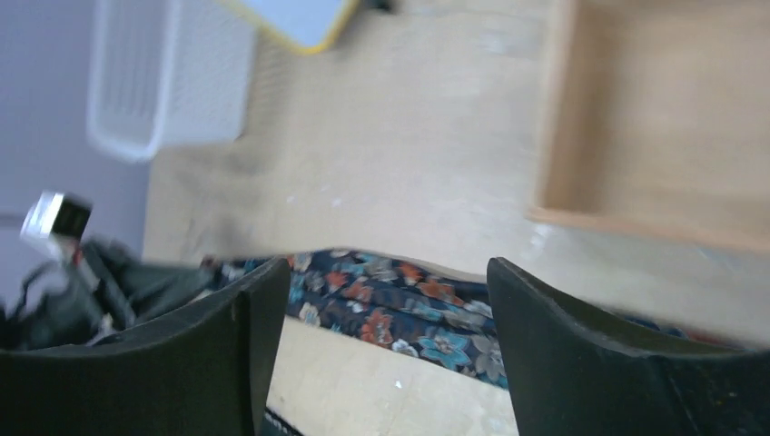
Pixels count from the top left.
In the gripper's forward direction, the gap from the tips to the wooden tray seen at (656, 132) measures 83 millimeters.
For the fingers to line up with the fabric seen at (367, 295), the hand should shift 19 millimeters left.
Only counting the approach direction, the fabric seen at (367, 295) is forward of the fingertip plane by 78 millimeters.
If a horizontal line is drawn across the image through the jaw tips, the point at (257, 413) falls below it.
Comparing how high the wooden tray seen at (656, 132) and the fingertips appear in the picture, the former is higher.
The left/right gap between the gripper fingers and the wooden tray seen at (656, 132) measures 139 millimeters right.
